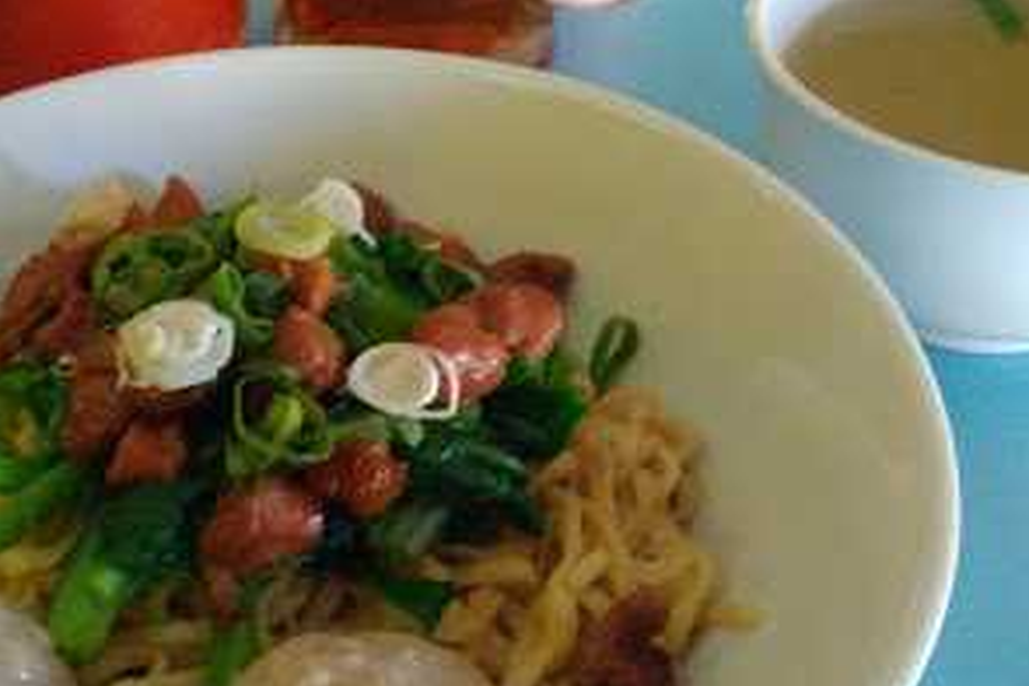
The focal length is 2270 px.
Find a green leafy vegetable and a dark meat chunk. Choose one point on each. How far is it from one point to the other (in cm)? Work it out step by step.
Green leafy vegetable: pixel (120, 565), depth: about 32.3 cm
Dark meat chunk: pixel (628, 680), depth: about 31.3 cm
Offset across the image: about 7.3 cm
Depth offset = 32.3 - 31.3 = 1.0 cm
Distance = sqrt(offset across the image^2 + depth offset^2) = sqrt(7.3^2 + 1.0^2) = 7.4 cm
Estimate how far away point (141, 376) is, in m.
0.322
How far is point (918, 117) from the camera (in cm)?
37.8
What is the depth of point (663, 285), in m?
0.359
